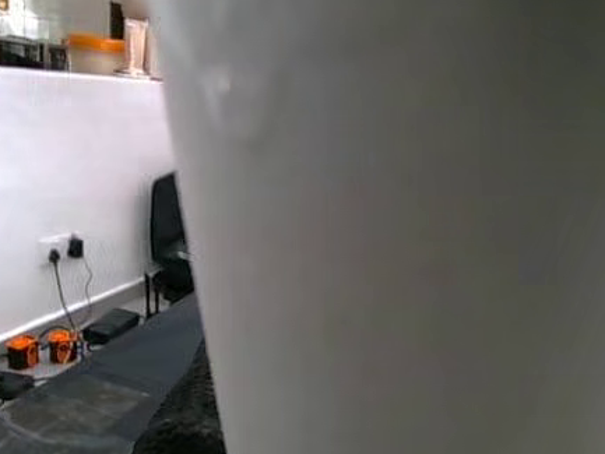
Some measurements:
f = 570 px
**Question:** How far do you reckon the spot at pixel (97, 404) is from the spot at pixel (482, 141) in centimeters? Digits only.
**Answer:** 44.1

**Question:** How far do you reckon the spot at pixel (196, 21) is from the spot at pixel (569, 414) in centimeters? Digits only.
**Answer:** 4.7

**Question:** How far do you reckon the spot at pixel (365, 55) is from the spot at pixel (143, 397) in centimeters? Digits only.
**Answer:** 44.4

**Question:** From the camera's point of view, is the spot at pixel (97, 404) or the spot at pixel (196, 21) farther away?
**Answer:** spot at pixel (97, 404)

